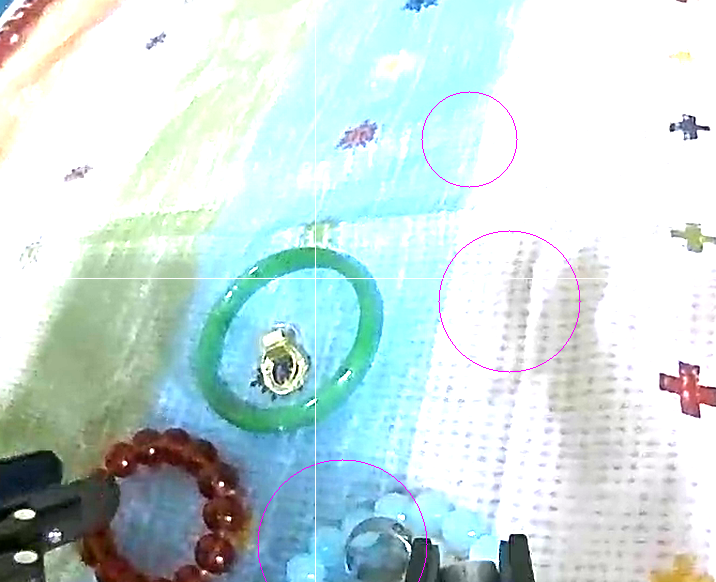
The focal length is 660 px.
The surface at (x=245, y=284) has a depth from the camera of 26.5 centimeters.
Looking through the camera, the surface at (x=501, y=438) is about 18.7 centimeters away.
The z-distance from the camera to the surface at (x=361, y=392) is 21.5 centimeters.
